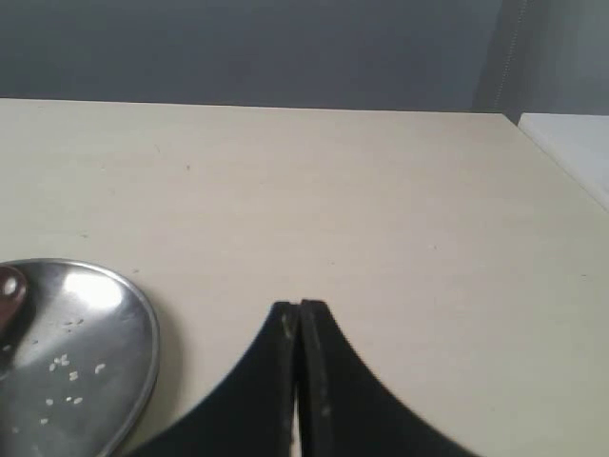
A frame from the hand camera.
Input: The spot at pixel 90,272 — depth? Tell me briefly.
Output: Around 0.353 m.
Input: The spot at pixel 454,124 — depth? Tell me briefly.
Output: Around 0.660 m.
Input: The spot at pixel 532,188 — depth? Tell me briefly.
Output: Around 0.527 m.
